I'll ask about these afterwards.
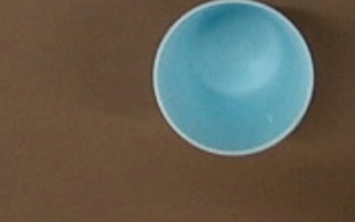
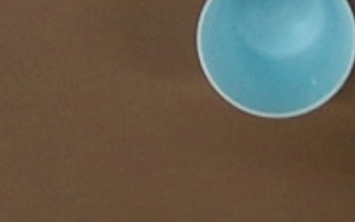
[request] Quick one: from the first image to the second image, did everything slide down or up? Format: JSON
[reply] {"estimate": "up"}
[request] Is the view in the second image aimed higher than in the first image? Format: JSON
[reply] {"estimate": "no"}
